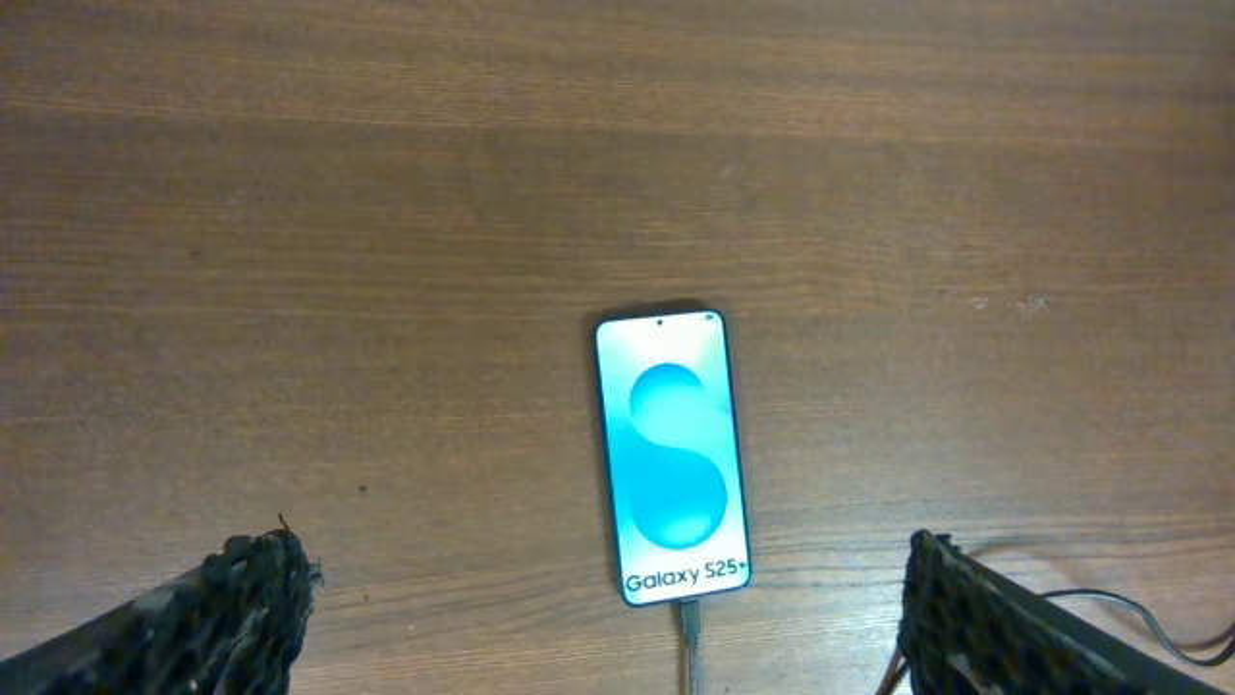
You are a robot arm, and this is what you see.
The overall length of the phone at x=662, y=354 works out to 16 cm.
Edge to edge, the phone at x=662, y=354 spans 7 cm.
